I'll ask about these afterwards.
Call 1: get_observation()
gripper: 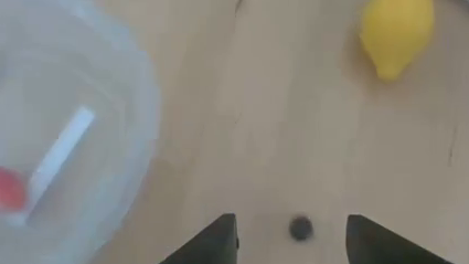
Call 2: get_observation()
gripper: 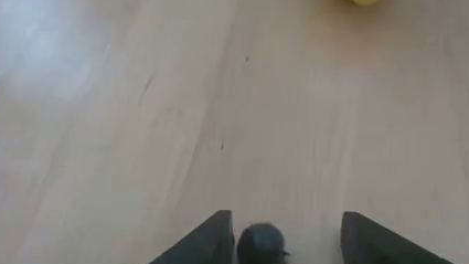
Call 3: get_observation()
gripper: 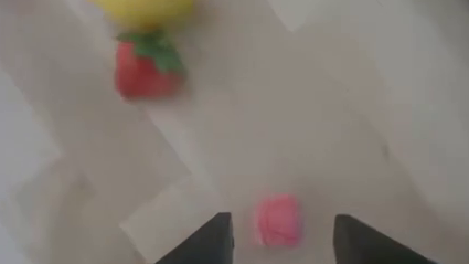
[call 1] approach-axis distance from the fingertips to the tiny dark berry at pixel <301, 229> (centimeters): 11
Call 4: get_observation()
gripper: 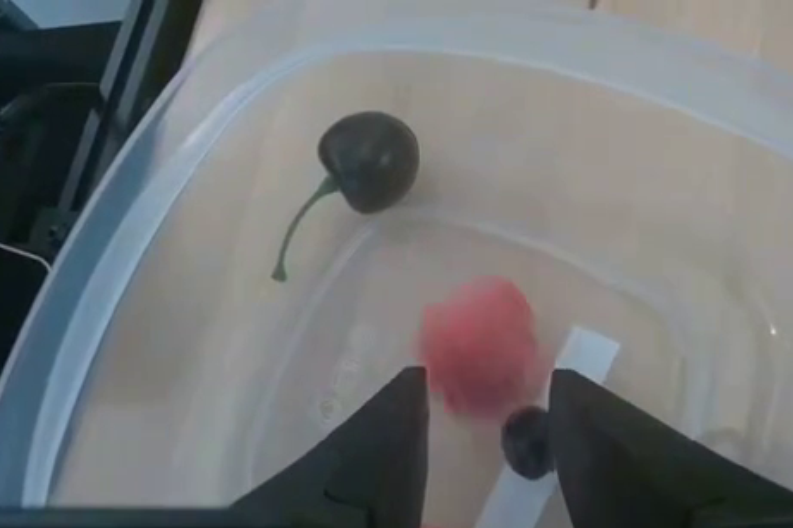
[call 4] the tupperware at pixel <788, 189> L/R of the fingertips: right
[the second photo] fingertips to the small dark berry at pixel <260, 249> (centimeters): 1
